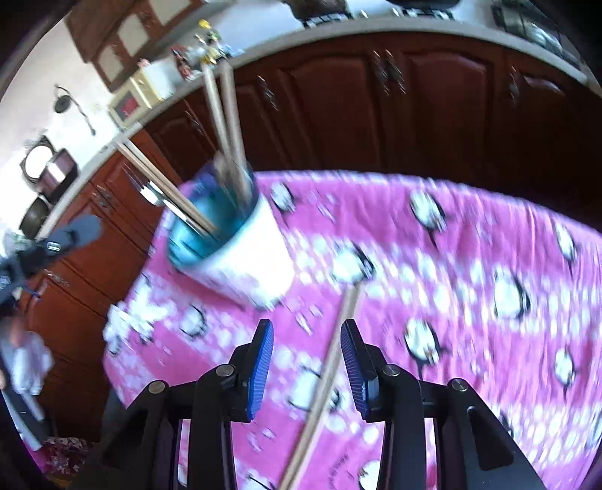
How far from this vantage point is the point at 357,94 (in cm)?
58.2

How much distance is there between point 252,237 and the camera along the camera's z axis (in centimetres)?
19.6

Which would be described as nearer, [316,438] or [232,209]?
[316,438]

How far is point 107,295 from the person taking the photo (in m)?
0.857

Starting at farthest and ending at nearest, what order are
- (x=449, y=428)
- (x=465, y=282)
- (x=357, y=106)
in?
(x=357, y=106), (x=465, y=282), (x=449, y=428)

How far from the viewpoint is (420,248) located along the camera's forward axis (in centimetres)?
23.1

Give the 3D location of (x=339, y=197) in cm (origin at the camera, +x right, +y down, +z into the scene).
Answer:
(4.5, -8.6, 27.2)

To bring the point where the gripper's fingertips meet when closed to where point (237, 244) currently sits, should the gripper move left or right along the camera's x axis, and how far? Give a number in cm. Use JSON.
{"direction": "left", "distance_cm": 5.5}

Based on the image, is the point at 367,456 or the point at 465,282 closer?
the point at 367,456

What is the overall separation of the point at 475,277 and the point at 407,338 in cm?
9.9

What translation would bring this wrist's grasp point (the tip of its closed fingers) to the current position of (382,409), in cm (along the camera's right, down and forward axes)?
(2.5, 1.1, -6.5)

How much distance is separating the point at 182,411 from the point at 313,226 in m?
0.263

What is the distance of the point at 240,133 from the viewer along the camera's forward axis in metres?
0.840

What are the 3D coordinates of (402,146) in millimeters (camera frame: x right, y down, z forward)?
(356, -436, 698)

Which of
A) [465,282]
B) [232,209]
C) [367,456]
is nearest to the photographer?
[367,456]

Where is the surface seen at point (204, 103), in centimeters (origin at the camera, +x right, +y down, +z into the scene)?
(-40.8, -68.1, 72.1)

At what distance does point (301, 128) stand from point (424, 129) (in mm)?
450

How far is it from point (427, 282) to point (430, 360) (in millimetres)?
83

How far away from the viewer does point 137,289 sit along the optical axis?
1.254 feet

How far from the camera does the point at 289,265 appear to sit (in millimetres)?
279

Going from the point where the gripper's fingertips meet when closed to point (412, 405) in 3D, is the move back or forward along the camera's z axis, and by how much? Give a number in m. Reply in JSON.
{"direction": "back", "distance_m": 0.072}

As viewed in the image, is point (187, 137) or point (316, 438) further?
point (187, 137)

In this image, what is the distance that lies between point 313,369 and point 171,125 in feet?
3.969

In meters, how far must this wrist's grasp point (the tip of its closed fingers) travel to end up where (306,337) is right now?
0.114

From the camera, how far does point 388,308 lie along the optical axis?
0.224m

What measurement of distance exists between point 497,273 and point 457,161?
71.0 centimetres

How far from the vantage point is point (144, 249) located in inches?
41.14
